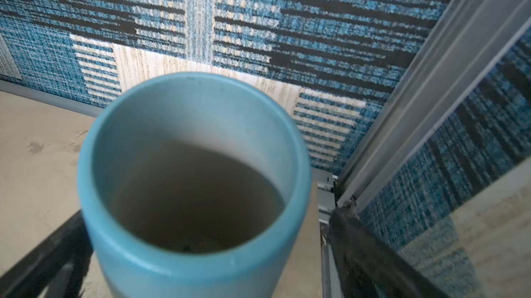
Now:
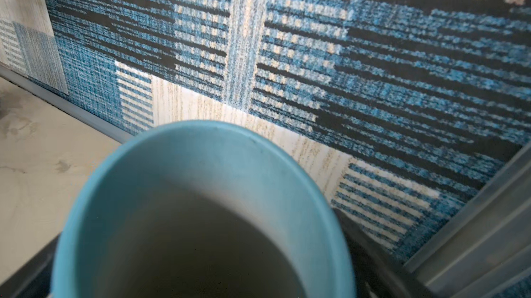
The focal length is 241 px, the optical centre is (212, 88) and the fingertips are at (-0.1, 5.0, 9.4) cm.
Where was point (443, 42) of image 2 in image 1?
out of view
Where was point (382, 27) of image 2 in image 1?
out of view
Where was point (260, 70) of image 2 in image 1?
[218, 23]
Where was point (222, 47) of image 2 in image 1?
[180, 6]
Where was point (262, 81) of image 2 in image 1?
[221, 33]
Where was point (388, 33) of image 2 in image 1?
out of view
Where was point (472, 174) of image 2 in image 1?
[386, 83]
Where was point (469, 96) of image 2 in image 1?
[380, 20]
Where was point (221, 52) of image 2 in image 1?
[179, 10]
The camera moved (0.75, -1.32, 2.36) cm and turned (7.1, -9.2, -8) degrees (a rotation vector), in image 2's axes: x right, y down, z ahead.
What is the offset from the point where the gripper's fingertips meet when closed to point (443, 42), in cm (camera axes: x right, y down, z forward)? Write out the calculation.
Match in image 1: out of view, so can't triangulate
Depth: about 16.4 cm
Right of the camera: about 15.8 cm
Down from the camera: about -3.0 cm
From the fingertips = (right, down, depth) - fingertips = (15.8, -3.0, 16.4) - (-0.1, 5.0, 9.4) = (15.9, -8.0, 7.0) cm
Would closing now pinch that exact spot? no
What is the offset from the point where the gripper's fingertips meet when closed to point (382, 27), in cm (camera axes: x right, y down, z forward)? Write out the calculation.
Match in image 1: out of view, so can't triangulate
Depth: about 17.8 cm
Right of the camera: about 12.6 cm
Down from the camera: about -4.2 cm
From the fingertips = (right, down, depth) - fingertips = (12.6, -4.2, 17.8) - (-0.1, 5.0, 9.4) = (12.7, -9.2, 8.4) cm
Would closing now pinch that exact spot? no
